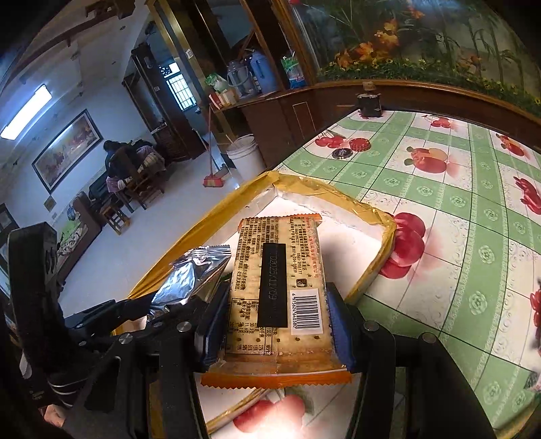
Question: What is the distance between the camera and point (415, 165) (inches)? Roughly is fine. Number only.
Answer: 10

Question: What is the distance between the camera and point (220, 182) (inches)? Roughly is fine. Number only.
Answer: 84

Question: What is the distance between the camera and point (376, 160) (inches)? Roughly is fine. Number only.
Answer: 11

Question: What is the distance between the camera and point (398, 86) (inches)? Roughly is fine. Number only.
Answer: 30

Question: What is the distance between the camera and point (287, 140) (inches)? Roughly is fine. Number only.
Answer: 56

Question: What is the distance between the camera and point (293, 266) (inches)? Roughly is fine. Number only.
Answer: 5

